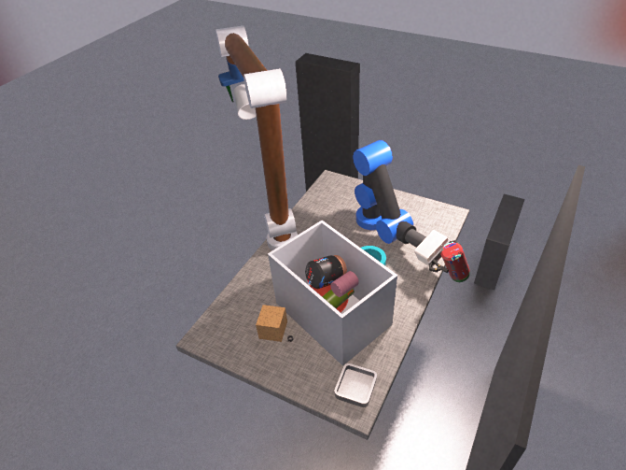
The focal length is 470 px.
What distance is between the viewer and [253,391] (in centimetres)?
225.0

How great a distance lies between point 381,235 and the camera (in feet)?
5.226

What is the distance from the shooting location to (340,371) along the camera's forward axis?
50.23 inches

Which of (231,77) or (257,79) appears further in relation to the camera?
(231,77)

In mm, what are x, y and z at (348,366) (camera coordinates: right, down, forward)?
(96, 357, 1266)

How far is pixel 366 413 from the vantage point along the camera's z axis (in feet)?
3.885

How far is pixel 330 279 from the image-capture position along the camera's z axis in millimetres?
1317

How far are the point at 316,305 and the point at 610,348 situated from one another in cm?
188.0

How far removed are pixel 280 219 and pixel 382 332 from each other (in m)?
0.483

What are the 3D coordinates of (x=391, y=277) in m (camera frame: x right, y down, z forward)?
(0.205, 0.112, 1.219)

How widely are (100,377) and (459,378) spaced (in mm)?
1758

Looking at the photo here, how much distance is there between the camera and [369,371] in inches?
48.99

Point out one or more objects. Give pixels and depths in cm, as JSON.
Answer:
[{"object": "jar", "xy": [325, 271], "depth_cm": 130.1}, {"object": "box", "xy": [271, 323], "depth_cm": 132.1}, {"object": "tray", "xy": [355, 385], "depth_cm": 123.9}]

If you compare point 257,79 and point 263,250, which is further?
point 263,250

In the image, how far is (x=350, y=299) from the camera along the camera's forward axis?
4.759 ft

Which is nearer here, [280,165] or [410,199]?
[280,165]

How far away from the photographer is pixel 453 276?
55.22 inches

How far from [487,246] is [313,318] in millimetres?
1476
